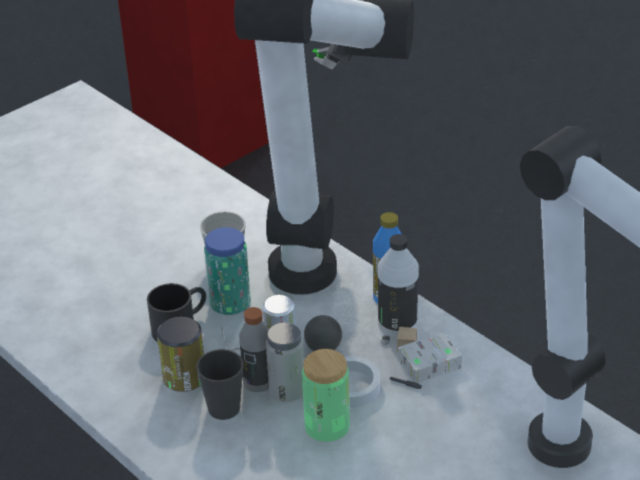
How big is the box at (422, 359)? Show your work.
True span ~ 9.2 cm
Edges: (403, 366), (455, 349)
Apparent span = sqrt((455 - 403)**2 + (366 - 349)**2) = 55 px
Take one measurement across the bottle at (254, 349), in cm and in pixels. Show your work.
True span ~ 4.1 cm
Edges: (240, 349), (265, 349)
Apparent span = 265 - 240 = 25 px
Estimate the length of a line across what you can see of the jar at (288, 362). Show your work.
True span ~ 5.9 cm
Edges: (267, 362), (303, 362)
Apparent span = 303 - 267 = 36 px
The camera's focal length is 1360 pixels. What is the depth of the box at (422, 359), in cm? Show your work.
Depth = focal length * true span / apparent span = 1360 * 9.2 / 55 = 227.5 cm
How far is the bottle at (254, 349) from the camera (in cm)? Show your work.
Depth = focal length * true span / apparent span = 1360 * 4.1 / 25 = 223.0 cm
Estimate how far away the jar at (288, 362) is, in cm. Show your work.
Depth = focal length * true span / apparent span = 1360 * 5.9 / 36 = 222.9 cm
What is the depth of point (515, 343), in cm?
366.1
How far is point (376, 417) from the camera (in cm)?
223.4
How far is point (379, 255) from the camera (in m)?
2.385
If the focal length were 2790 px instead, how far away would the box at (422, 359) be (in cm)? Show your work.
Depth = focal length * true span / apparent span = 2790 * 9.2 / 55 = 466.7 cm
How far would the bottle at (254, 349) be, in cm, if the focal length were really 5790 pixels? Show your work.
Depth = focal length * true span / apparent span = 5790 * 4.1 / 25 = 949.6 cm
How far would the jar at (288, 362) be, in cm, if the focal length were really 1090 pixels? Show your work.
Depth = focal length * true span / apparent span = 1090 * 5.9 / 36 = 178.6 cm
